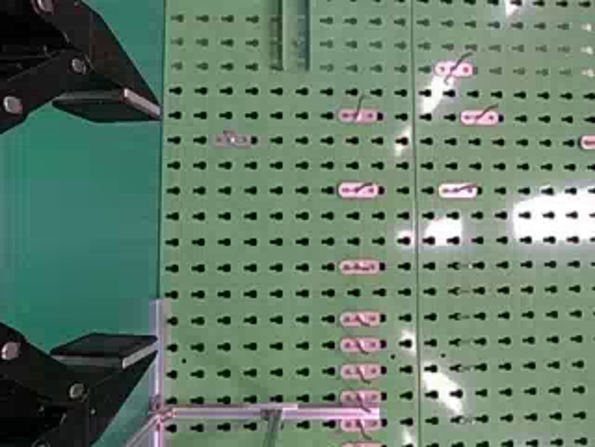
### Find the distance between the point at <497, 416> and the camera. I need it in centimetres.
74.7

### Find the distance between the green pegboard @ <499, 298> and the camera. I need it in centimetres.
76.2

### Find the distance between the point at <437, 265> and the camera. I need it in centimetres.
77.1

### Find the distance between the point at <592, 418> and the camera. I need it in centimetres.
73.9

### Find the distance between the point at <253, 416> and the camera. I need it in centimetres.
74.6

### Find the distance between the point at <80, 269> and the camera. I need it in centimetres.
53.6

